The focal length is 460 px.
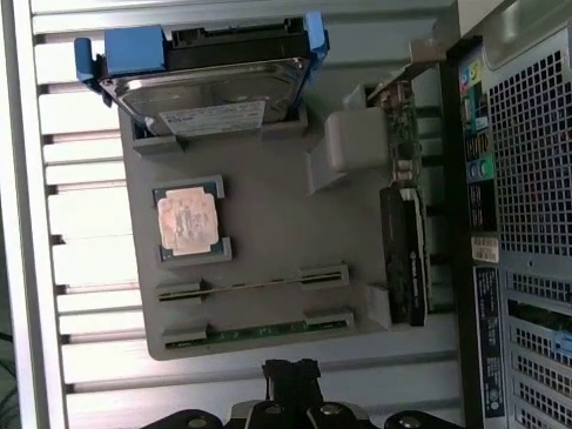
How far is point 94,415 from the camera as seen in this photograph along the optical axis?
35.3 centimetres

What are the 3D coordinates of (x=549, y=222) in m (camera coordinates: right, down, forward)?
(0.148, 0.005, 0.267)

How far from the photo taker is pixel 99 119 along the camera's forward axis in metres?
0.355

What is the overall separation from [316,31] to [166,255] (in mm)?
201

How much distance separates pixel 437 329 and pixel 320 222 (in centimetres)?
13.0

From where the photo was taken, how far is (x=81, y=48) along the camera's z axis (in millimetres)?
197

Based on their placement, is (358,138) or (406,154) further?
(406,154)

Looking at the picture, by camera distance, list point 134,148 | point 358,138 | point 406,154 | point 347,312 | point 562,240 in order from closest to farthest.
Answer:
point 358,138 → point 562,240 → point 406,154 → point 134,148 → point 347,312

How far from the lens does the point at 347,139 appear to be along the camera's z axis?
22.6 cm

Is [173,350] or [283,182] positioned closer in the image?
[173,350]

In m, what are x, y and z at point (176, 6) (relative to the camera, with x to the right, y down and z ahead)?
(-0.086, -0.163, 0.364)

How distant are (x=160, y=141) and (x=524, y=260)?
0.248 m

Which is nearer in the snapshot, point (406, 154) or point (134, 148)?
point (406, 154)

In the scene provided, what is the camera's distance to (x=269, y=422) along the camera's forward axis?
9.8 cm

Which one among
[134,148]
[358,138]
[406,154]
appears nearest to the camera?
[358,138]

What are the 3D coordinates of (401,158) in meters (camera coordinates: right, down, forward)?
(0.073, -0.036, 0.301)

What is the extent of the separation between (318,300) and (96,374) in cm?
18.5

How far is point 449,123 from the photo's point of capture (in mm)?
362

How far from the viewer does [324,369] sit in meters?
0.365

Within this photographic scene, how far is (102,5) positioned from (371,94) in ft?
0.725

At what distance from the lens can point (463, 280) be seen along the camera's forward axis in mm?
362

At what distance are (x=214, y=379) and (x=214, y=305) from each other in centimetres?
6.1

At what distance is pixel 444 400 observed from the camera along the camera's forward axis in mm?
373
